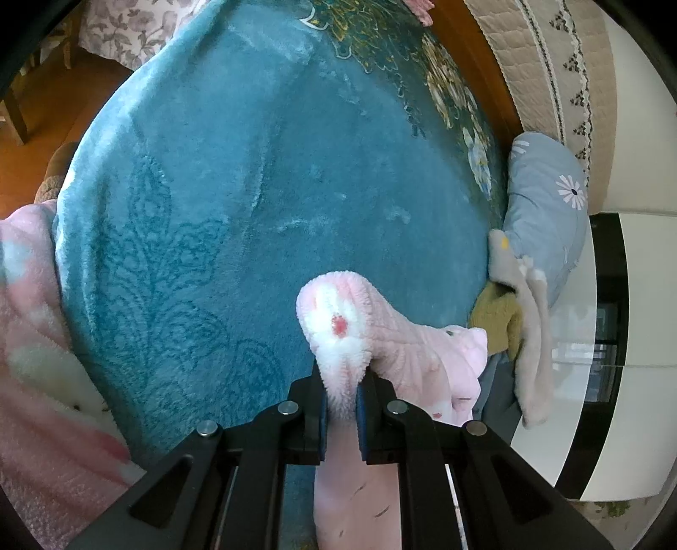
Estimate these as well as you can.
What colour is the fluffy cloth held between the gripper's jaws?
The cloth between the jaws is mostly pink.
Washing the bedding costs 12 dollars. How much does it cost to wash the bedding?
Washing the bedding costs 12 dollars.
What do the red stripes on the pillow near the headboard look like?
The pillow has no red stripes; it has white daisy-like flowers on it.
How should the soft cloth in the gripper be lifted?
Grip a fold firmly and lift slowly.
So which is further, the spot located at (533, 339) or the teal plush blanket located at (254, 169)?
the spot located at (533, 339)
